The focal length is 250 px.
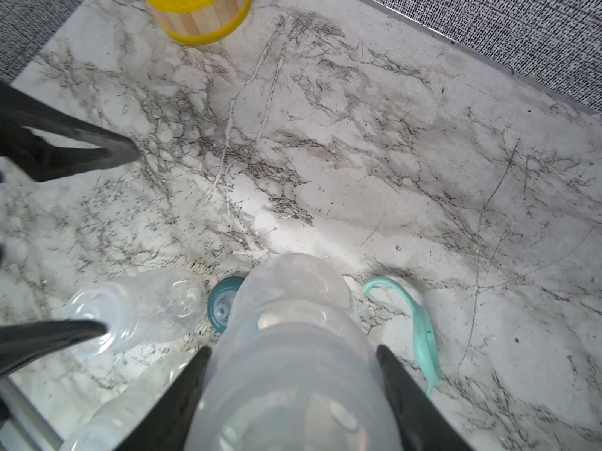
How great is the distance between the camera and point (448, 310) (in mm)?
312

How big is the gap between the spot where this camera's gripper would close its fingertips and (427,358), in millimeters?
205

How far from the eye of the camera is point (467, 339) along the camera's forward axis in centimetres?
30.6

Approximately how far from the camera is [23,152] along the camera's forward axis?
0.149m

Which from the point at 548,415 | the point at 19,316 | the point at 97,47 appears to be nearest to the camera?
the point at 548,415

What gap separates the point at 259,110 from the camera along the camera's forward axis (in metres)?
0.372

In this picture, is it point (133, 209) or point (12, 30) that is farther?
point (12, 30)

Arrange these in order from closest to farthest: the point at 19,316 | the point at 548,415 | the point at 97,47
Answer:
the point at 548,415 < the point at 19,316 < the point at 97,47

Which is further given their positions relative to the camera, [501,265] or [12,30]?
[12,30]

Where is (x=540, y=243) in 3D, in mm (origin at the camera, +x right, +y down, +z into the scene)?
(295, 21, 321)

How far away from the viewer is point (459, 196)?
13.23 inches

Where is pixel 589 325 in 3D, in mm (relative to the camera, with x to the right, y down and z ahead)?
(331, 107, 303)

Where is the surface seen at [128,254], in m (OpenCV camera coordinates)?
(-0.239, 0.037, 0.345)

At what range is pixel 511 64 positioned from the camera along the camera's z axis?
33.5 cm

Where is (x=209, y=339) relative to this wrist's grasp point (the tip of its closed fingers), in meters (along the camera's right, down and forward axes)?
(-0.115, 0.087, 0.225)

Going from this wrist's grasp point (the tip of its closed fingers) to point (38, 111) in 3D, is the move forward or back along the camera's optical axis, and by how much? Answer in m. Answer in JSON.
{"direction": "forward", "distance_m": 0.025}

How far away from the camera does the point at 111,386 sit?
1.038 ft

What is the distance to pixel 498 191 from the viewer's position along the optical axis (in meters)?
0.335

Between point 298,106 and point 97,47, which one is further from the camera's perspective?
point 97,47

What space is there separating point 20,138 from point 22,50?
0.493 m

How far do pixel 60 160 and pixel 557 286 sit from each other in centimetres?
49.7

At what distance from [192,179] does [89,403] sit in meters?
0.295

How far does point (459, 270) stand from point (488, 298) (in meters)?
0.042

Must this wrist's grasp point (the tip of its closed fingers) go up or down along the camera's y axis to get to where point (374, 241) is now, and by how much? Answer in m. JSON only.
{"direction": "up", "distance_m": 0.029}

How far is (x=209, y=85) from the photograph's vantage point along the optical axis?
38.4 centimetres

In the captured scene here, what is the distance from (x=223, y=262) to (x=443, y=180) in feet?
1.019
